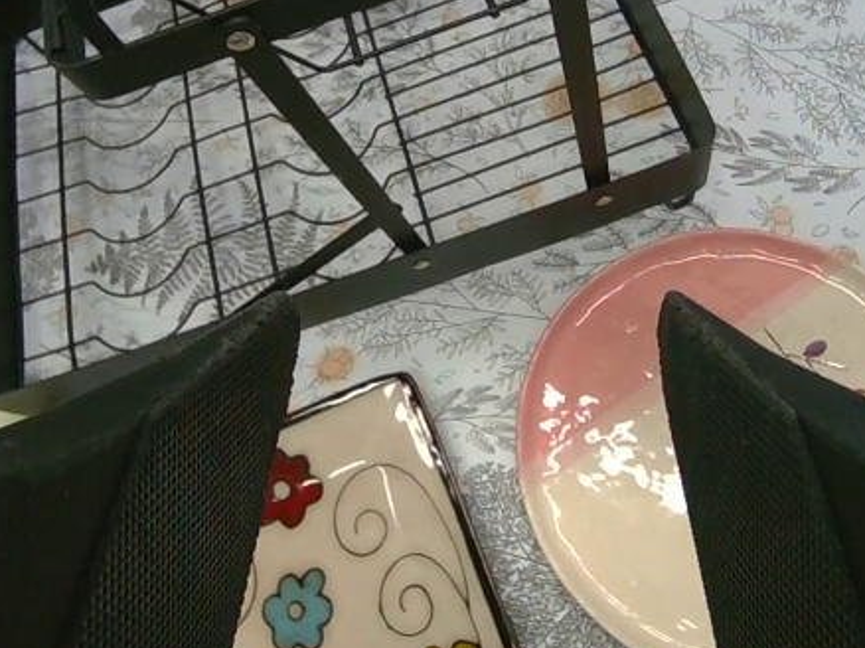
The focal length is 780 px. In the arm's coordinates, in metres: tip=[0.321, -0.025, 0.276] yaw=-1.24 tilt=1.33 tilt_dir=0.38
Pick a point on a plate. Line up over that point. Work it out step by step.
Plate: pixel (603, 488)
Where the gripper would land: (575, 478)
Offset right in the picture ≈ 0.013 m
Offset up in the picture ≈ -0.005 m
Picture right, in the arm's axes = (cos(yaw), sin(yaw)) = (cos(-1.24), sin(-1.24)) = (0.325, -0.946)
Picture up, in the arm's axes = (-sin(yaw), cos(yaw)) = (0.946, 0.325)
Move = offset right × picture right + offset up × picture up = 0.013 × (0.325, -0.946) + (-0.005) × (0.946, 0.325) = (-0.001, -0.014) m
Target = tip + move = (0.321, -0.025) + (-0.001, -0.014) = (0.320, -0.039) m
Length of the move = √((-0.001)² + (-0.014)²) = 0.014 m
Lined up already (within 0.02 m)? 0.014 < 0.02, so yes
